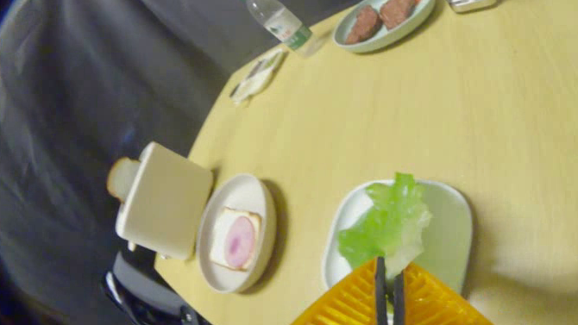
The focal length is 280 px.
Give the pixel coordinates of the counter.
(568, 115)
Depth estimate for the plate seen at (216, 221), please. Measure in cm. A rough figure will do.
51 centimeters
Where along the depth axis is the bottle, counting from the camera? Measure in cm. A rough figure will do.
53 centimeters
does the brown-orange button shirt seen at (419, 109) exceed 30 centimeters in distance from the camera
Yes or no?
I don't see the brown-orange button shirt anywhere in the frame.
